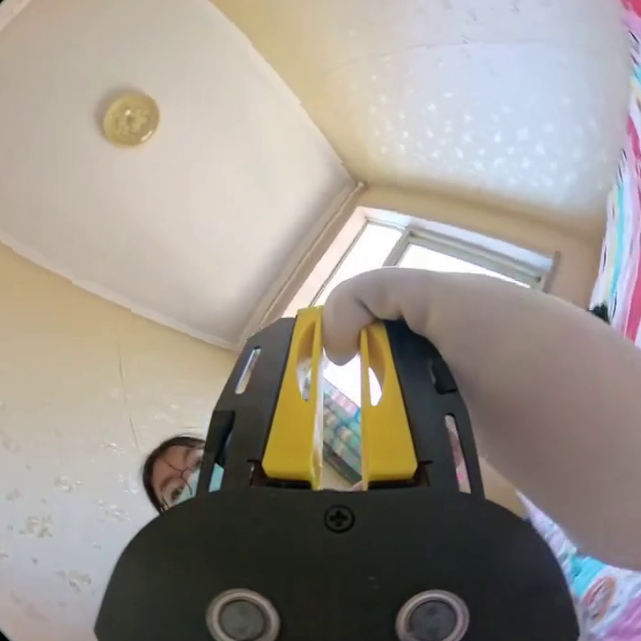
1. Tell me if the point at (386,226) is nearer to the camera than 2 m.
no
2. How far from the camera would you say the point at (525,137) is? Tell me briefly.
About 0.98 m from the camera.
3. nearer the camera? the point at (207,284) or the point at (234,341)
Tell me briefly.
It looks like the point at (207,284) is nearer.
